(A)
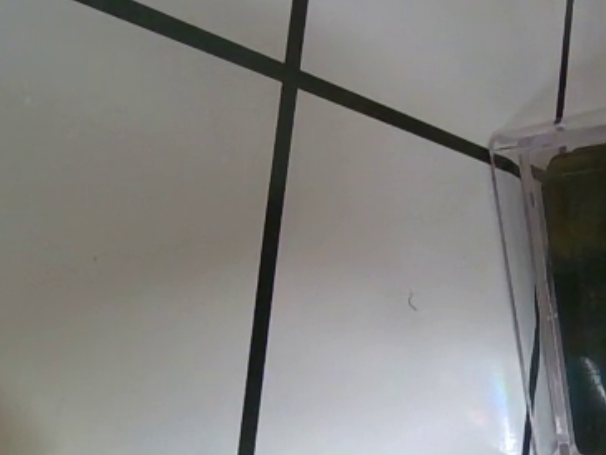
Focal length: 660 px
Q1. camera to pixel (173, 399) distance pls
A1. 12.2 cm

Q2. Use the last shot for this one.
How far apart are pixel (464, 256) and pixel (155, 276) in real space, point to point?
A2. 8.6 cm

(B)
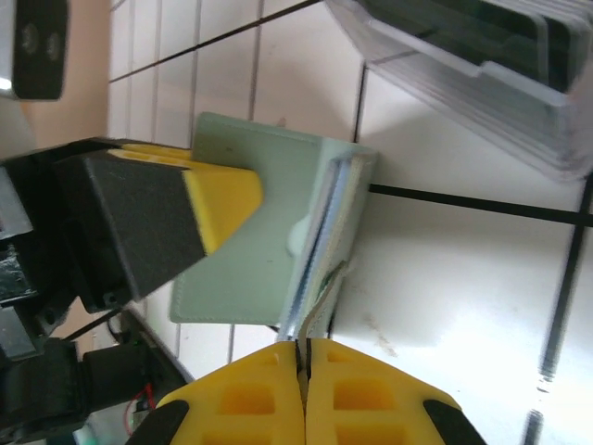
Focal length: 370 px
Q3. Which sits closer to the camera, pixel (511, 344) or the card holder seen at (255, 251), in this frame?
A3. Pixel (511, 344)

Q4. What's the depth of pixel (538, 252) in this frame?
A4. 12.4 cm

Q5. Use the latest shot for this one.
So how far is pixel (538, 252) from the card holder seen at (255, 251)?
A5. 11.7 cm

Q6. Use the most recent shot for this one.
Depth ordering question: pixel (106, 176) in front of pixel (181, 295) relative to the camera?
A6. Yes

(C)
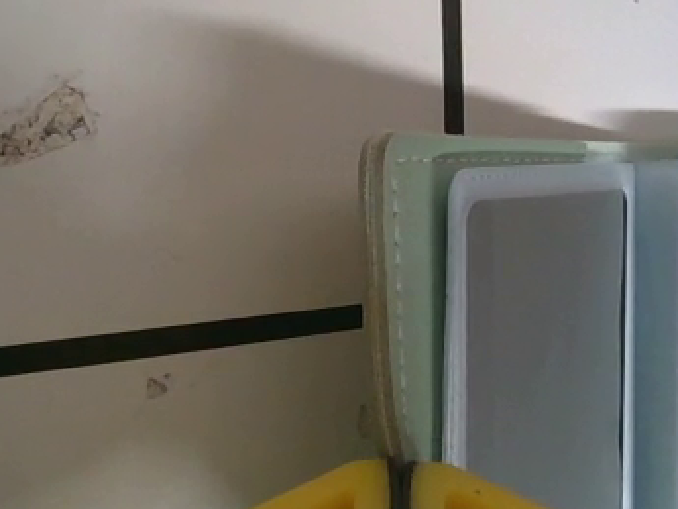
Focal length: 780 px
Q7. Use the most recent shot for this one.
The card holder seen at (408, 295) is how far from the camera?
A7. 9.7 cm

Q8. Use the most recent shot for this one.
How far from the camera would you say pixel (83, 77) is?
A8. 10.4 cm

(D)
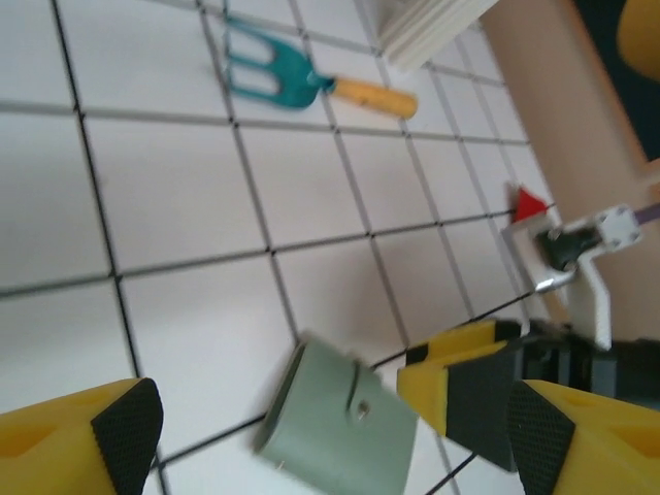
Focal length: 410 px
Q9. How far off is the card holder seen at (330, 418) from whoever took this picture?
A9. 25.4 cm

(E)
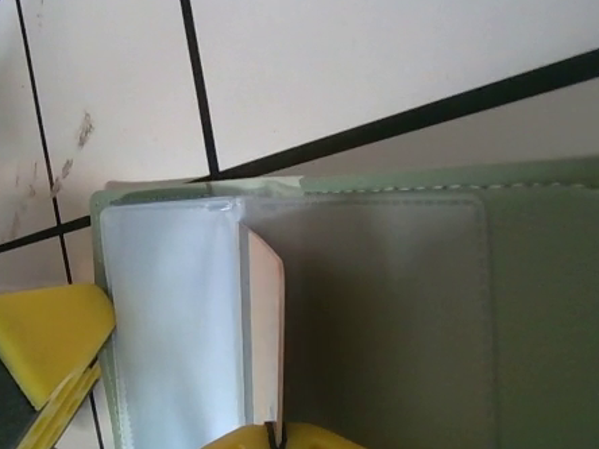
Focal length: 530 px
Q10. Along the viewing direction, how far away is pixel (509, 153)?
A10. 8.8 cm

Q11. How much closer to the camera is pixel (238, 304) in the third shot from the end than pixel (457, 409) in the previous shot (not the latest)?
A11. 8.6 cm

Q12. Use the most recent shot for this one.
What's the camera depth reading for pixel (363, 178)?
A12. 10.7 cm

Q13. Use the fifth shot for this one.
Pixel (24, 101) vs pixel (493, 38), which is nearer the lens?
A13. Pixel (493, 38)

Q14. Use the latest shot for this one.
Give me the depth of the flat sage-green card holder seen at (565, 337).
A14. 8.3 cm

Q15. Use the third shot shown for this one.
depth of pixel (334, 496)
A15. 8.3 cm

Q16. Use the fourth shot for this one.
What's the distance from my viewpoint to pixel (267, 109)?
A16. 32.3 cm

